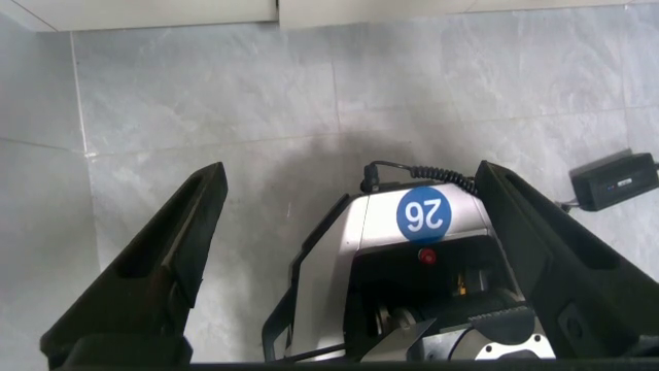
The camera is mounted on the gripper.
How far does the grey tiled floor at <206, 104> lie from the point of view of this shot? 29.1 inches.
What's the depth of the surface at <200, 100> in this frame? 29.1 inches.
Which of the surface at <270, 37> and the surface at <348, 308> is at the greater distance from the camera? The surface at <270, 37>.
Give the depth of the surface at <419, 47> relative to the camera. 31.7 inches.
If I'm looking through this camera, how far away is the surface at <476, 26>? 32.5 inches.
